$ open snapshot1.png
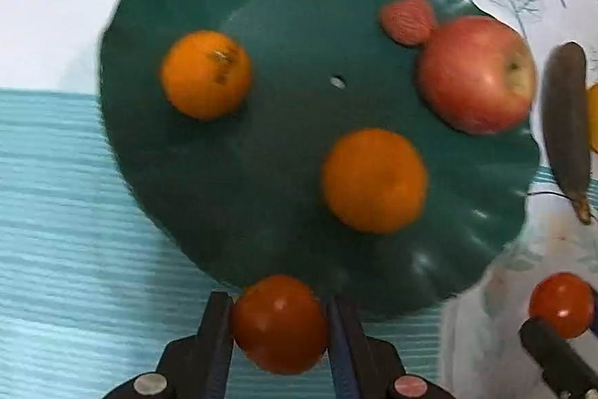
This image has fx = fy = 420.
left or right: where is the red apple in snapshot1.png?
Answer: right
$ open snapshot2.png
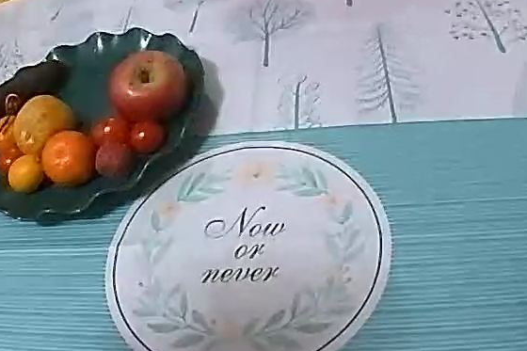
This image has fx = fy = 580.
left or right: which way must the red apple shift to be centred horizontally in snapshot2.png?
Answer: right
